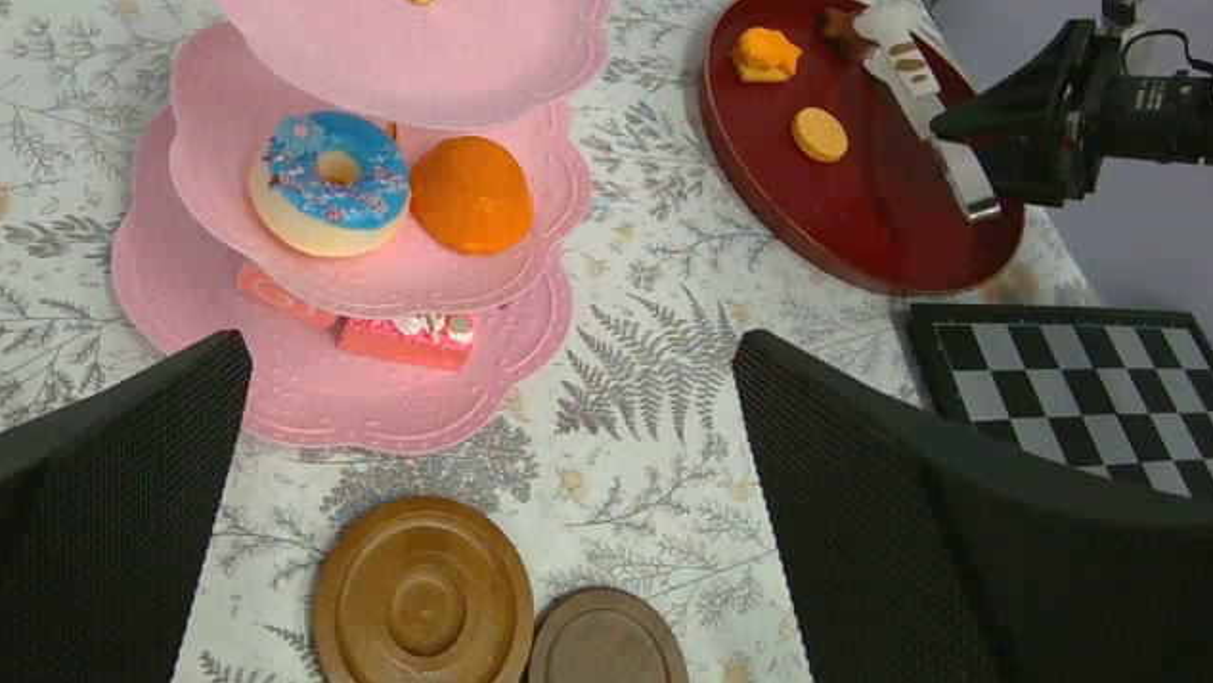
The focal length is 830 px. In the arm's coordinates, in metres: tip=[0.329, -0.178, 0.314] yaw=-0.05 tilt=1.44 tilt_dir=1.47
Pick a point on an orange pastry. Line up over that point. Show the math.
Orange pastry: pixel (471, 194)
Where the gripper would land: (298, 590)
Error right in the image ~ 0.043 m
Error up in the image ~ 0.153 m
Image right, in the arm's axes = (cos(yaw), sin(yaw)) = (cos(-0.05), sin(-0.05)) = (0.999, -0.050)
Image up, in the arm's axes = (-sin(yaw), cos(yaw)) = (0.050, 0.999)
Move = error right * image right + error up * image up = 0.043 * (0.999, -0.050) + 0.153 * (0.050, 0.999) = (0.051, 0.151) m
Goal = tip + move = (0.329, -0.178) + (0.051, 0.151) = (0.380, -0.027) m
Distance to move = sqrt(0.051**2 + 0.151**2) = 0.159 m
Lined up to begin with (within 0.02 m)? 0.159 >= 0.02, so no
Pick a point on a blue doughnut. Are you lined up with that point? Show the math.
Blue doughnut: pixel (364, 203)
Where the gripper would land: (298, 590)
Error right in the image ~ -0.006 m (as if seen from straight overhead; perspective puts the point's pixel right of the landing spot)
Error up in the image ~ 0.132 m
Image right, in the arm's axes = (cos(yaw), sin(yaw)) = (cos(-0.05), sin(-0.05)) = (0.999, -0.050)
Image up, in the arm's axes = (-sin(yaw), cos(yaw)) = (0.050, 0.999)
Move = error right * image right + error up * image up = -0.006 * (0.999, -0.050) + 0.132 * (0.050, 0.999) = (0.001, 0.132) m
Goal = tip + move = (0.329, -0.178) + (0.001, 0.132) = (0.330, -0.046) m
Distance to move = sqrt(0.001**2 + 0.132**2) = 0.132 m
Lined up (within 0.02 m)? 0.132 >= 0.02, so no
